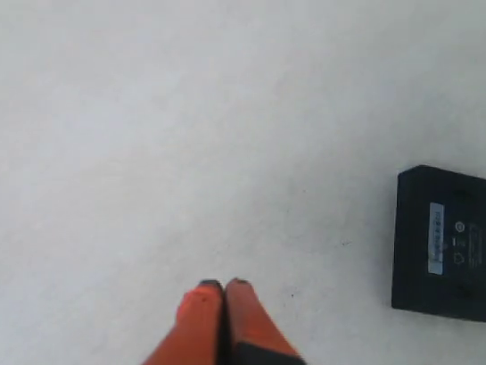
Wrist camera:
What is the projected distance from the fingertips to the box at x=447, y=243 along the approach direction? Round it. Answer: 12 centimetres.
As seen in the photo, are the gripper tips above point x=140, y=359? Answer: Yes.
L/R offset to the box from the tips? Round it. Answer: 12 centimetres right.
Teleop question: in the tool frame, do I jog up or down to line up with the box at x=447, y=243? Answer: Down.
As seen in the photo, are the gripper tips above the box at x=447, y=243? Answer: No.
